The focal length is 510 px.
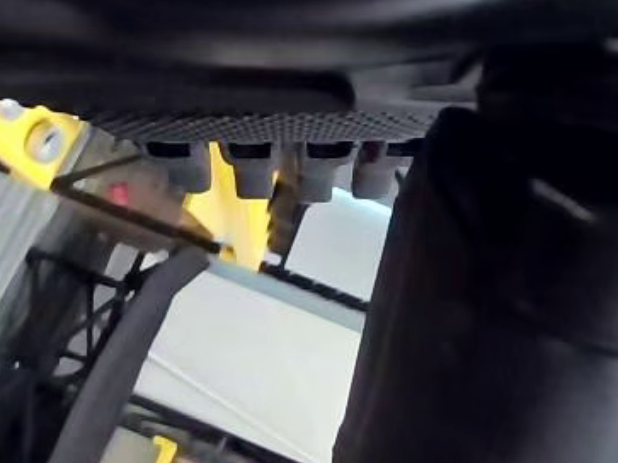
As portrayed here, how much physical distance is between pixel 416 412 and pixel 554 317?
0.02 meters

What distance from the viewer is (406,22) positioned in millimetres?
49

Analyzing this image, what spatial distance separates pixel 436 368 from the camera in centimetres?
5.4

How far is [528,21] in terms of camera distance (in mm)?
49

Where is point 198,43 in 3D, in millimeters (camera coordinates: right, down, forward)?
(-11, -19, 51)

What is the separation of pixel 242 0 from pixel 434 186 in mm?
27

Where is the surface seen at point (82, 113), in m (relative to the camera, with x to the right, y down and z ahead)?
(-0.033, -0.017, 0.072)

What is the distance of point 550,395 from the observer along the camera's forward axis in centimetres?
4.8

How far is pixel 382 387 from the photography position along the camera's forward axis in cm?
6.0

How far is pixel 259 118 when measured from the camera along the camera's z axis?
2.84 inches

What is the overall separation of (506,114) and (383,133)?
0.03 meters

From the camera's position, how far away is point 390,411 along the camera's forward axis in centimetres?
5.8

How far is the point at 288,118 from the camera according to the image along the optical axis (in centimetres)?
7.2

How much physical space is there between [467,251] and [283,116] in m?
0.03

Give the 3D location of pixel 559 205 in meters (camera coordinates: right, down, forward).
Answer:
(0.023, -0.002, 0.047)

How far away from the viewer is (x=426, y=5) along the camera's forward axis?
4.8 cm
